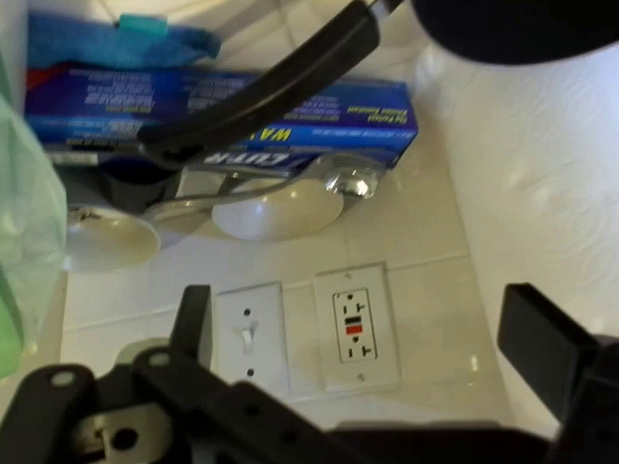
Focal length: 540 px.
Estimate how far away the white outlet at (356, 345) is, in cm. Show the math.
Actual size ~ 11.3 cm
Opposite edges: (347, 269), (362, 390)
Size in pixels = sqrt((362 - 347)**2 + (390 - 269)**2) = 122 px
Depth = focal length * actual size / size in pixels = 540 * 11.3 / 122 = 50.0 cm
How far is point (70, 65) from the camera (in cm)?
39.4
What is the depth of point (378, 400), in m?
0.472
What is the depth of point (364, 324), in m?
0.499
